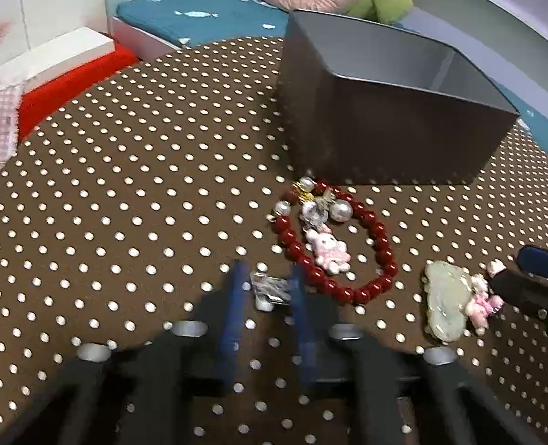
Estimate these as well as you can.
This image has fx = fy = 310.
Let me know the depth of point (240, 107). Depth: 20.2cm.
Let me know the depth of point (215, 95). Depth: 20.6cm.
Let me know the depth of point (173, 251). Depth: 13.5cm.
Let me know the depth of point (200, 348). Depth: 7.5cm.
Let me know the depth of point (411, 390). Depth: 6.7cm.
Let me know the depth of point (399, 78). Depth: 21.7cm.
